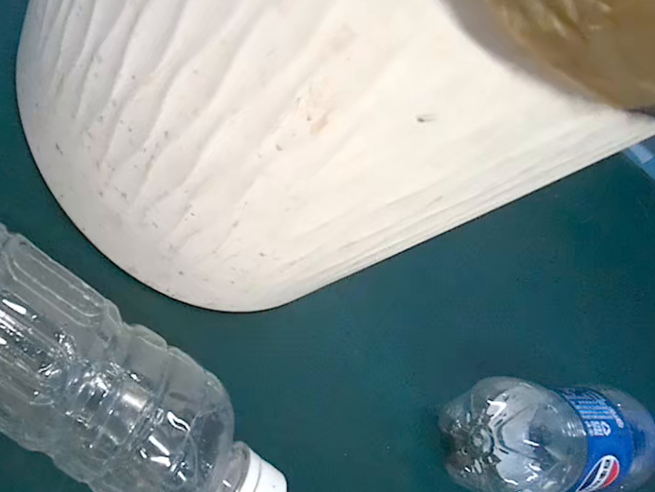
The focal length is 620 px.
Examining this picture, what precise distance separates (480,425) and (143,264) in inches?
7.69

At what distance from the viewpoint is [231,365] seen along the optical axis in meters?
0.307

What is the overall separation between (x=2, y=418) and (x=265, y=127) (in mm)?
132

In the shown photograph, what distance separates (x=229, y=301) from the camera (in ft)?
0.996

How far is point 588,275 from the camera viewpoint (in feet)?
1.767

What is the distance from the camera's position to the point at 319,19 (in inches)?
6.60

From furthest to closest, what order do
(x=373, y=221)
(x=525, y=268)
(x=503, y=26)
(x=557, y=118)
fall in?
(x=525, y=268)
(x=373, y=221)
(x=557, y=118)
(x=503, y=26)

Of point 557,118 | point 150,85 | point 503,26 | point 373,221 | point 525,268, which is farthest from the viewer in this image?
point 525,268

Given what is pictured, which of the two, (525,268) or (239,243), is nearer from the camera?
(239,243)

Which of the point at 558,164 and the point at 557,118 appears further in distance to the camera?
the point at 558,164

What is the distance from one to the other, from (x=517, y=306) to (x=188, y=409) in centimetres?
30.1

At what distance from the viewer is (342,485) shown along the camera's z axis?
32.6 cm

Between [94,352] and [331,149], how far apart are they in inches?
4.00

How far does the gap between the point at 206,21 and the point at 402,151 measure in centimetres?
6.7

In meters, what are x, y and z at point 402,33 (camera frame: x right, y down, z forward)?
(0.015, -0.048, 0.164)

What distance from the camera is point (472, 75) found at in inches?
6.75

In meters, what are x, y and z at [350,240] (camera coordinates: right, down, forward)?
(0.006, -0.001, 0.248)

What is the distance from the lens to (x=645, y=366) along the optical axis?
54.0 cm

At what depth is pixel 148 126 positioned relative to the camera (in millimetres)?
217

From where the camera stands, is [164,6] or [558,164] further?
[558,164]

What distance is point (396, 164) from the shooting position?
0.202 meters

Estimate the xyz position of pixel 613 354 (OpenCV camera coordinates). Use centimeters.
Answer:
(19.1, 7.4, 52.0)

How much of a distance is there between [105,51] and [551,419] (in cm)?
28.0
